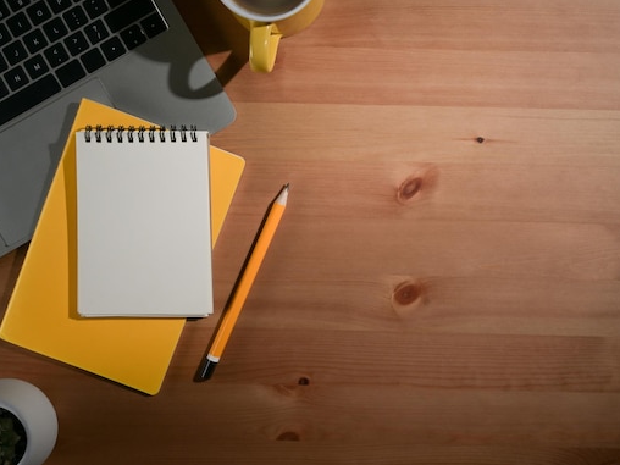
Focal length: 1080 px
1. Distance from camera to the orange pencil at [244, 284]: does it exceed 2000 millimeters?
No
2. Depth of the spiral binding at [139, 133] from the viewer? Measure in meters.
0.902 meters
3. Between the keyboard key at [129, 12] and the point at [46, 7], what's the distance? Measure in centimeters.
6.6 centimeters
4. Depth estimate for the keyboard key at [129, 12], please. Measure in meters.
0.886 meters
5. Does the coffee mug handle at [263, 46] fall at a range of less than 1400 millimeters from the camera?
Yes
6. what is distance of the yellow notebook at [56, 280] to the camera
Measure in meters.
0.914 meters
